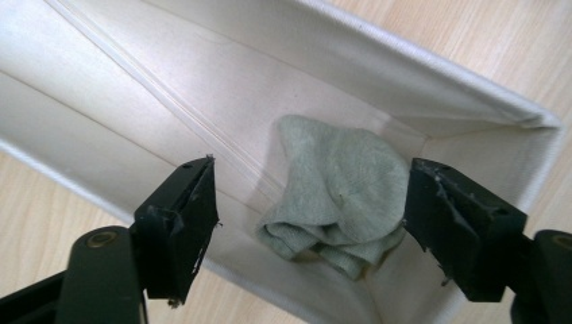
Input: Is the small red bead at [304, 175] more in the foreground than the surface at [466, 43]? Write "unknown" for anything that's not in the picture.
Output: unknown
Input: distance camera the surface at [373, 228]
Output: About 13.9 centimetres.
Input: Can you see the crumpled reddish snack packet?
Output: No.
Input: Where in the image do you see a white bin, and how far from the camera (in centimeters)? Write "unknown" for anything that's not in the picture.
Output: [432, 87], 11.1 centimetres
